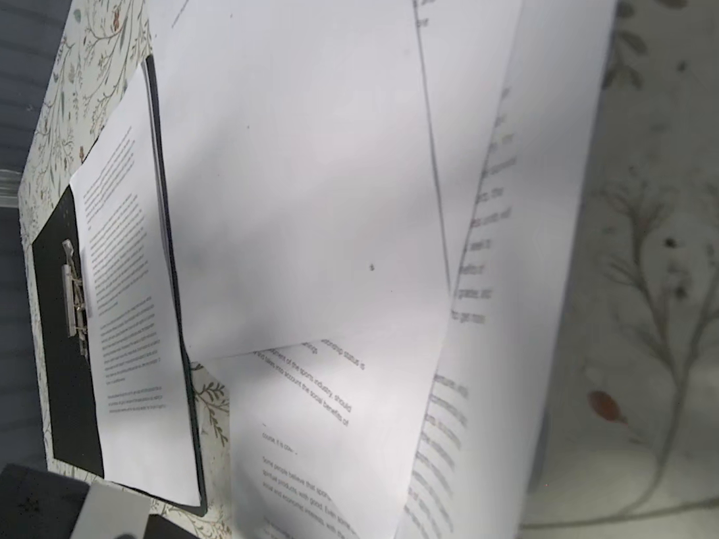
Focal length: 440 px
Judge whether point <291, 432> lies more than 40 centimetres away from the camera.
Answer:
No.
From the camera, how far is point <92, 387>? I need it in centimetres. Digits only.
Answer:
43.8
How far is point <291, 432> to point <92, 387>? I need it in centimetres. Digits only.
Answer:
34.2
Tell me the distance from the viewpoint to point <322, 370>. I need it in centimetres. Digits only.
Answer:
19.5
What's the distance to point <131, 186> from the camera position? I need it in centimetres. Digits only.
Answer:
34.2
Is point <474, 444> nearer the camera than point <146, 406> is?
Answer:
Yes.
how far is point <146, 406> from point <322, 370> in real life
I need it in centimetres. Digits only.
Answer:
21.2
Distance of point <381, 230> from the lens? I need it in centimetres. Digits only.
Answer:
17.1
